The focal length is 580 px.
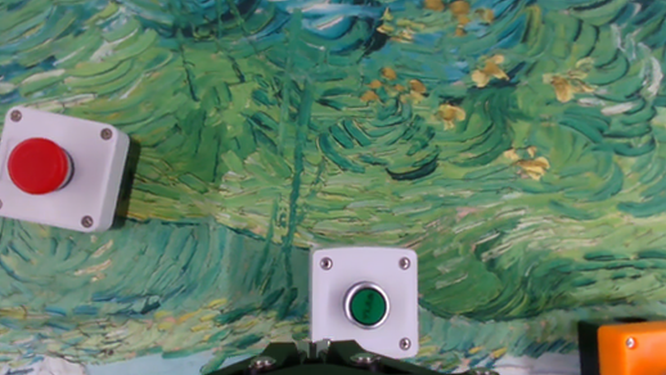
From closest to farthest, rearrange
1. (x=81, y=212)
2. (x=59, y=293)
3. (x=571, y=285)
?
1. (x=81, y=212)
2. (x=59, y=293)
3. (x=571, y=285)

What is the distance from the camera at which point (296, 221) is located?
0.45 meters

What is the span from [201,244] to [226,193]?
4.4 centimetres

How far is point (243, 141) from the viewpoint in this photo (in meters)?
0.45

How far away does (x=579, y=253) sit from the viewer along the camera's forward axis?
472 millimetres

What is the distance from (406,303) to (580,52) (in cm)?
26.0

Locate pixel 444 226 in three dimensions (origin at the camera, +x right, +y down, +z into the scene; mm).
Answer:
(89, 31, 464)

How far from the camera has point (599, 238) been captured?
0.47 metres

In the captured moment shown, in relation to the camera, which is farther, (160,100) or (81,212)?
(160,100)

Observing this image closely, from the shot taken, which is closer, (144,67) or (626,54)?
(144,67)

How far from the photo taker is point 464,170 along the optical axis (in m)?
0.47

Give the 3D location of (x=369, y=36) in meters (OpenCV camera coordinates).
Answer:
(0.029, -0.120, 0.468)

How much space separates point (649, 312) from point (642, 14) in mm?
244

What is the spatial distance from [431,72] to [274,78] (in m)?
0.13

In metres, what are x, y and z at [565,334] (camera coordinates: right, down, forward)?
(0.185, 0.118, 0.467)

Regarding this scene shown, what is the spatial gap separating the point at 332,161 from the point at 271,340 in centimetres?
14.9

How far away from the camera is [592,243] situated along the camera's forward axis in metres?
0.47

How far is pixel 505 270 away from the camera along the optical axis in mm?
466

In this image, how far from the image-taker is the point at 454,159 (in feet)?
1.54

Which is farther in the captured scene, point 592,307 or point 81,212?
point 592,307

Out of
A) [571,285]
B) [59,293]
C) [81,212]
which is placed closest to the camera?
[81,212]

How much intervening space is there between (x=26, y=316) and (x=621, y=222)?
1.544 ft

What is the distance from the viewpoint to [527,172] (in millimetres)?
472
